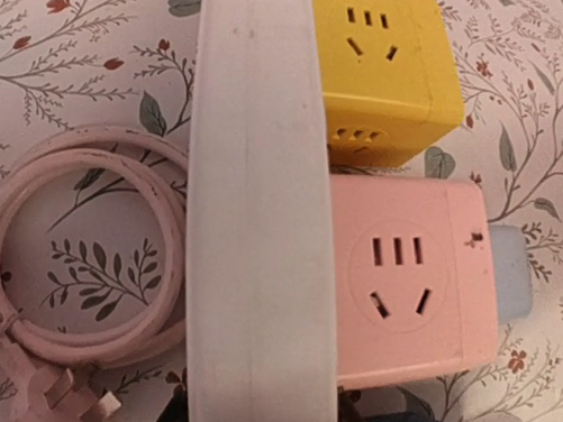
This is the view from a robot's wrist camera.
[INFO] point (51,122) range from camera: 15.7cm.
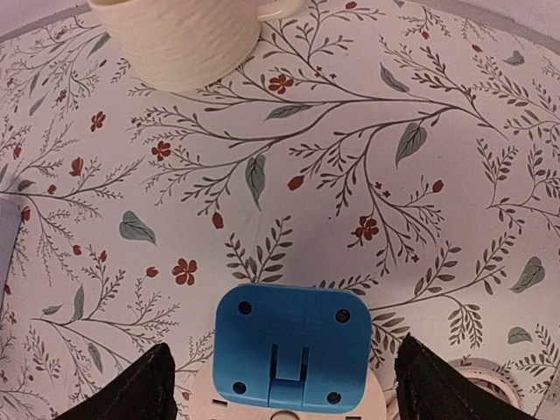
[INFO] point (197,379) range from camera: 12.8cm.
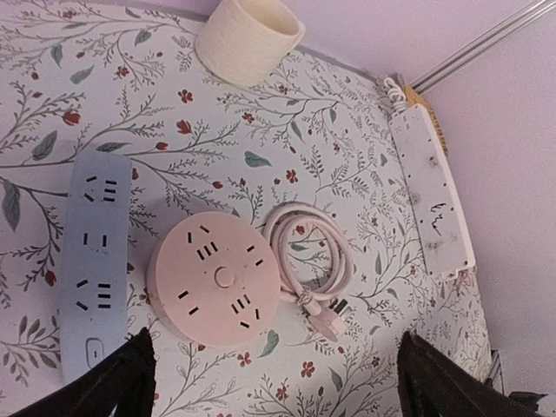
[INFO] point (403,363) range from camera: 9.1cm.
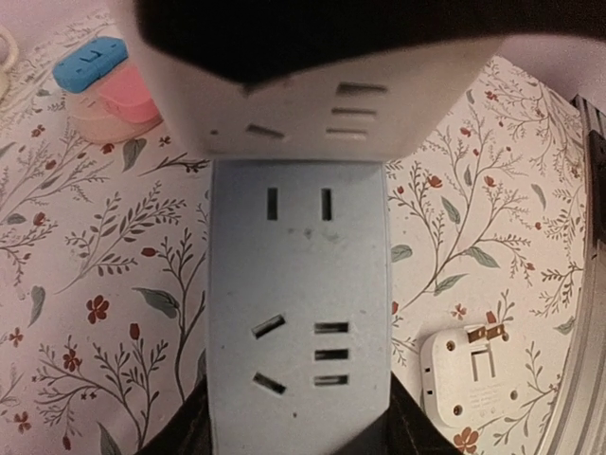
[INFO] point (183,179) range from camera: 21.1cm.
